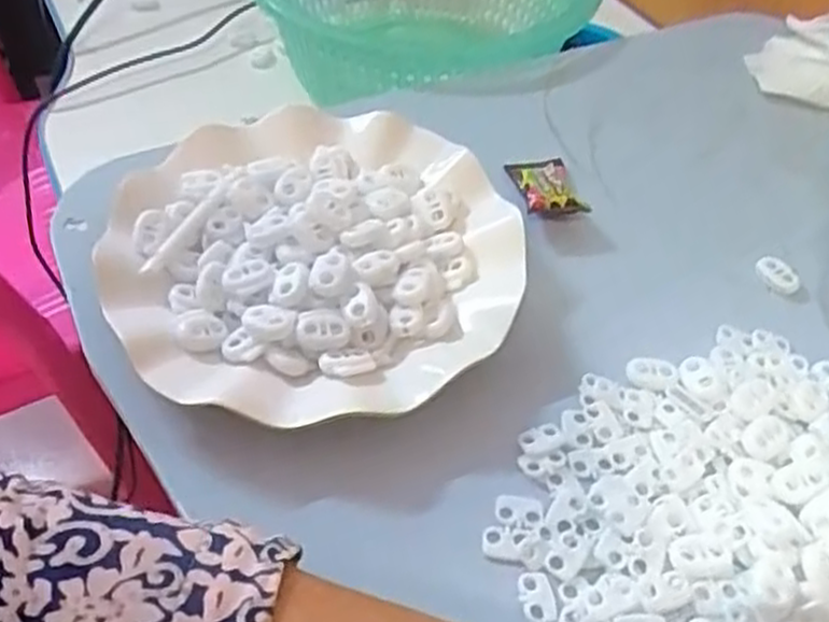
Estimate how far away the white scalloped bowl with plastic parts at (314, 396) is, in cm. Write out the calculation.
Edge pixels: (92, 264), (525, 264)
Actual span ≈ 19.7 cm
Apparent span = 525 − 92 = 433 px
Focal length ≈ 830 px
Depth = focal length × actual span ÷ apparent span = 830 × 19.7 ÷ 433 = 37.8 cm
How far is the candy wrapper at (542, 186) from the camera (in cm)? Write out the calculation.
Edge pixels: (504, 166), (590, 210)
Actual span ≈ 4.9 cm
Apparent span = √((590 − 504)² + (210 − 166)²) = 97 px
Depth = focal length × actual span ÷ apparent span = 830 × 4.9 ÷ 97 = 41.9 cm
